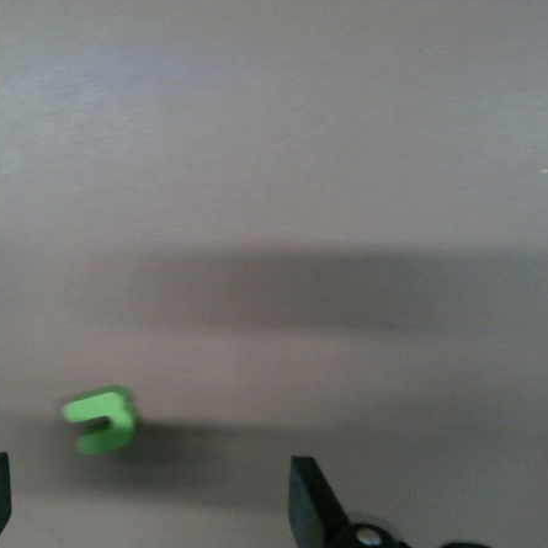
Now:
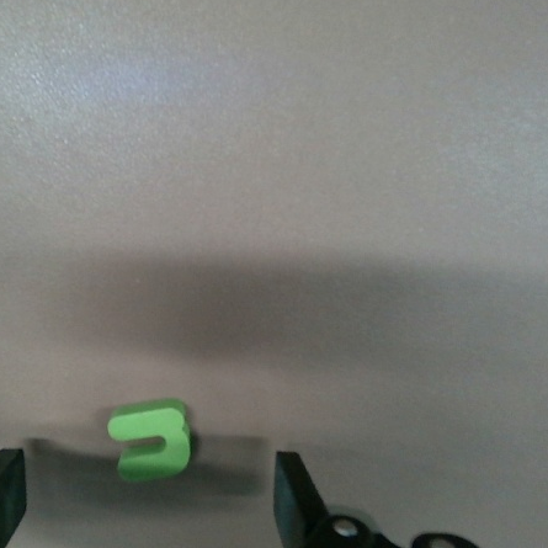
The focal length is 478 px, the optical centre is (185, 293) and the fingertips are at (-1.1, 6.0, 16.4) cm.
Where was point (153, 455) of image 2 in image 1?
[105, 431]
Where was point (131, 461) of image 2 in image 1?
[87, 438]
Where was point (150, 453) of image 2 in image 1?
[102, 431]
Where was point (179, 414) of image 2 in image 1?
[121, 397]
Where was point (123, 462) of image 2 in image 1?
[81, 439]
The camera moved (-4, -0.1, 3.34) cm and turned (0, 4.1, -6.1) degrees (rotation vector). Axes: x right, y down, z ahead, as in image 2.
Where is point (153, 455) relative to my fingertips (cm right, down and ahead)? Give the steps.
In image 1: (105, 431)
Lens distortion: small
Without the rotation = (105, 431) rotated by (0, -4.1, 6.1) degrees = (55, 422)
Shift in x = 55 - 153 = -98 px
Pixels from centre = 55 - 185 = -130 px
Depth = (focal length · move right - pixels from centre · move ahead) / shift = (478 · (-4) - (-130) · 3.34) / (-98) = (-1912 - (-434.2)) / (-98) = -1477.8 / (-98) = 15.1 cm
Right of the camera = (x - centre x) · depth / focal length = (153 - 185) · 15.1 / 478 = -1.0 cm
Down from the camera = (y - centre y) · depth / focal length = (455 - 293) · 15.1 / 478 = 5.1 cm
From the fingertips = (right, down, depth) - fingertips = (-1.0, 5.1, 15.1) - (-1.1, 6.0, 16.4) = (0.1, -0.9, -1.3) cm
Between the fingers? yes
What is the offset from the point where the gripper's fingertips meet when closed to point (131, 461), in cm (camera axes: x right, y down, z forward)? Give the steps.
In image 1: (87, 438)
Lens distortion: small
Without the rotation = (87, 438) rotated by (0, -4.1, 6.1) degrees = (36, 427)
Shift in x = 36 - 131 = -95 px
Pixels from centre = 36 - 185 = -149 px
Depth = (focal length · move right - pixels from centre · move ahead) / shift = (478 · (-4) - (-149) · 3.34) / (-95) = (-1912 - (-497.66)) / (-95) = -1414.34 / (-95) = 14.9 cm
Right of the camera = (x - centre x) · depth / focal length = (131 - 185) · 14.9 / 478 = -1.7 cm
Down from the camera = (y - centre y) · depth / focal length = (461 - 293) · 14.9 / 478 = 5.2 cm
From the fingertips = (right, down, depth) - fingertips = (-1.7, 5.2, 14.9) - (-1.1, 6.0, 16.4) = (-0.6, -0.8, -1.5) cm
Between the fingers? yes
